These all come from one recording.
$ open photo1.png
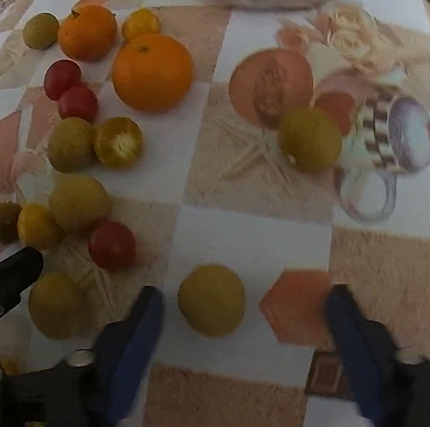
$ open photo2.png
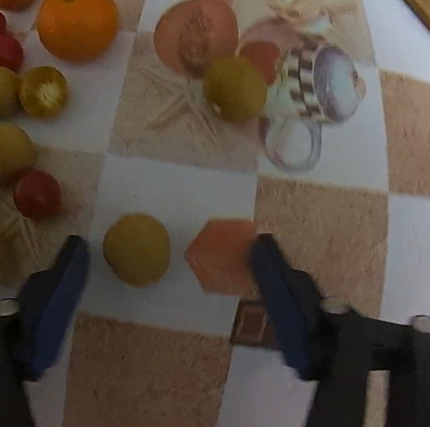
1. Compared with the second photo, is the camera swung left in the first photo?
yes
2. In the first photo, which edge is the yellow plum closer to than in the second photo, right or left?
right
